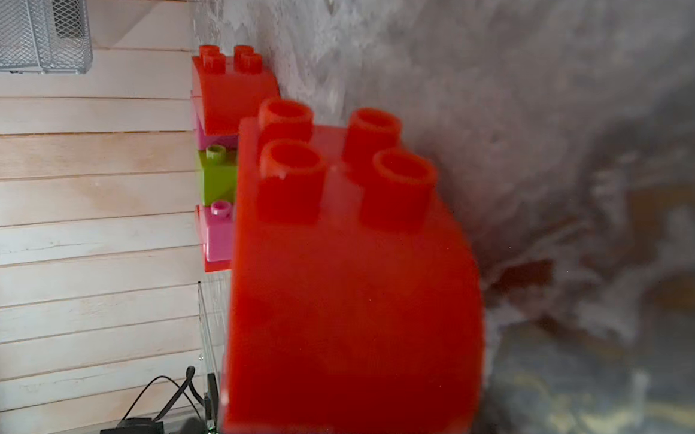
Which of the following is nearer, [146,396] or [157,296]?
[157,296]

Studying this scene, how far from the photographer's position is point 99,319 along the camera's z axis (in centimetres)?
66.6

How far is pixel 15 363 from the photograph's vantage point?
0.630 meters

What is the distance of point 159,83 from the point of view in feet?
1.870

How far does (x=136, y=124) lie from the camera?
22.77 inches

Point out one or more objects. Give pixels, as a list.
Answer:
- big red brick [349, 292]

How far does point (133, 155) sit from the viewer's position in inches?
23.31

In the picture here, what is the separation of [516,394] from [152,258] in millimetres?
710

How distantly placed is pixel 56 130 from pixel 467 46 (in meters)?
0.654

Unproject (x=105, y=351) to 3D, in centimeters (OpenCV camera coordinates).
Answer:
(-45.5, 23.5, 69.4)

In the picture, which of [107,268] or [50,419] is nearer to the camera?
[107,268]

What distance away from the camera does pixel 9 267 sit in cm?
57.0

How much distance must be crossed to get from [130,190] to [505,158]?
66.7 centimetres

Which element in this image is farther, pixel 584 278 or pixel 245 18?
pixel 245 18

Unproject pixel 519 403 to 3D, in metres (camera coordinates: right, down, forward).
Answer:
(0.025, 0.026, 0.066)

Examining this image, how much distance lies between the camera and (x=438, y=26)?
0.241 ft

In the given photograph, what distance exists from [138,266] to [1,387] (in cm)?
32.2

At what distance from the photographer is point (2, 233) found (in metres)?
0.548
